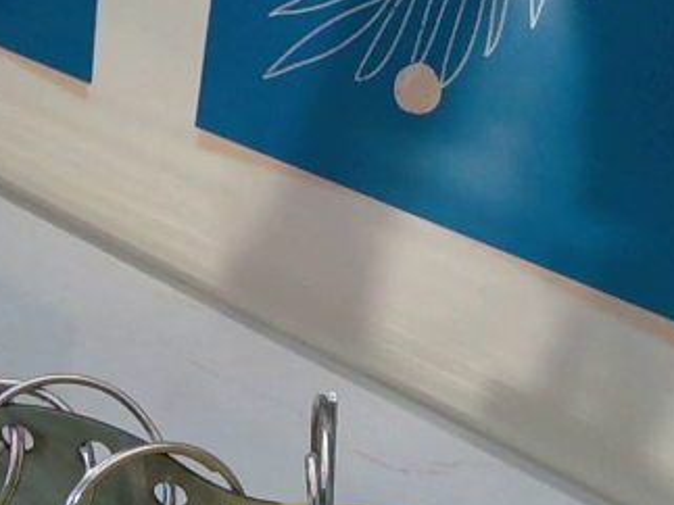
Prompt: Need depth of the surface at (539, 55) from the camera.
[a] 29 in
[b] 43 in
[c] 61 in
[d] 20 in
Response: d

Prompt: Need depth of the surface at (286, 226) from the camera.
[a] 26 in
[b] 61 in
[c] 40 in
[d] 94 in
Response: a

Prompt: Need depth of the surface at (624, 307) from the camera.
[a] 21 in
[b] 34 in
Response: a

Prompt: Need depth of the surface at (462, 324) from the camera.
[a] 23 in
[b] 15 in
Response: a

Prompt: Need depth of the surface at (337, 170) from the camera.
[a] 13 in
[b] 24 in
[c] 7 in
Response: b

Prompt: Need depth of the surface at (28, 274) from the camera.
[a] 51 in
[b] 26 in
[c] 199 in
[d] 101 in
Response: b

